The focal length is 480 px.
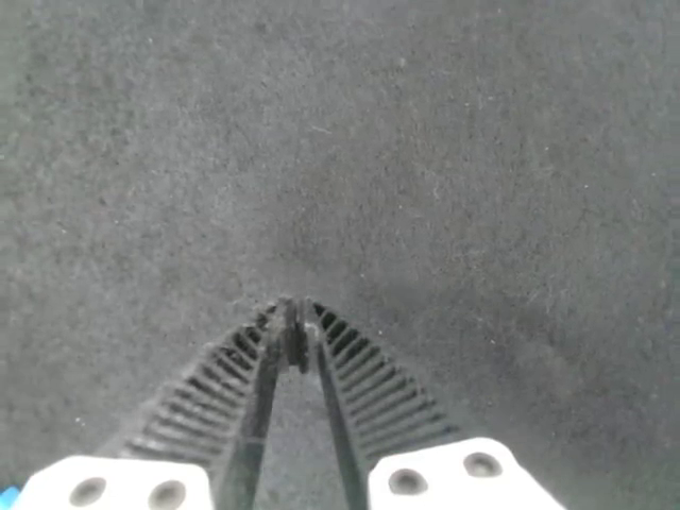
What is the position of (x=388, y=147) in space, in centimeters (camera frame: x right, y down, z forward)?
(1.6, -2.9, 14.0)

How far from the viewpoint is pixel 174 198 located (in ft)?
0.47

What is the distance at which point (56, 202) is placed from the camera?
0.470ft

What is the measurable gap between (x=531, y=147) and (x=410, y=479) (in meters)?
0.10

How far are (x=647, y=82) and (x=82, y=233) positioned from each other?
17.0cm

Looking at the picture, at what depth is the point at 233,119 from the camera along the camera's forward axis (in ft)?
0.46

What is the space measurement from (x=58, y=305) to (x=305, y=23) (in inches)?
4.35

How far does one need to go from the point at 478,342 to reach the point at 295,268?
59 millimetres

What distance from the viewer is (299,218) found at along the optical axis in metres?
0.14

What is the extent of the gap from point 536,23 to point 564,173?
4.3cm

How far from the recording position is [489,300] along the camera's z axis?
0.14 metres

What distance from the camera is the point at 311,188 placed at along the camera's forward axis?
5.56 inches

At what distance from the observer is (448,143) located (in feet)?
0.46

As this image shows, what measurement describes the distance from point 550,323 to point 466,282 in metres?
0.03

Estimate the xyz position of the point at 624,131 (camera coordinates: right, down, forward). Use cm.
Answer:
(8.3, -3.3, 13.9)

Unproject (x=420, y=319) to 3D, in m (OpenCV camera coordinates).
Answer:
(0.026, 0.021, 0.143)

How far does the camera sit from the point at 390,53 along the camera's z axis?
5.46 inches

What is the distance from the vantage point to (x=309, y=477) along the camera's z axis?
14.7 cm
